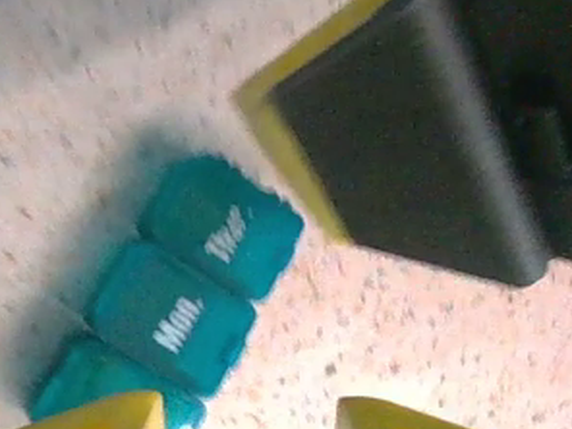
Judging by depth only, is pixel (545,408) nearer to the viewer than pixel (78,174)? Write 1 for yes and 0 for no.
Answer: 0
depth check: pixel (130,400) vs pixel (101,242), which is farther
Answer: pixel (101,242)
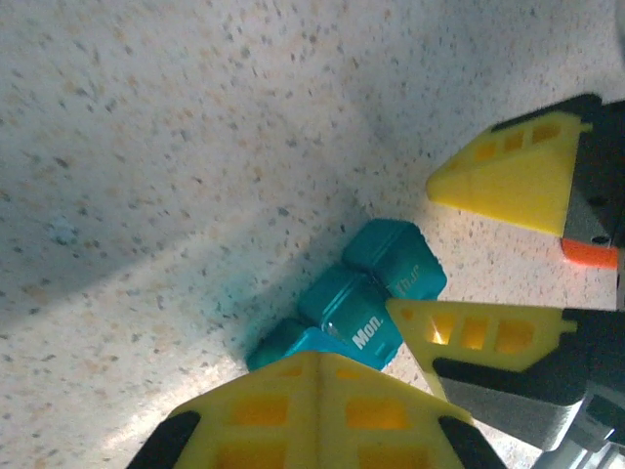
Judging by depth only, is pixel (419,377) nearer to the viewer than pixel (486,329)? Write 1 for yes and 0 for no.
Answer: 0
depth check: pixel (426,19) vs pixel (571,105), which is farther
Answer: pixel (426,19)
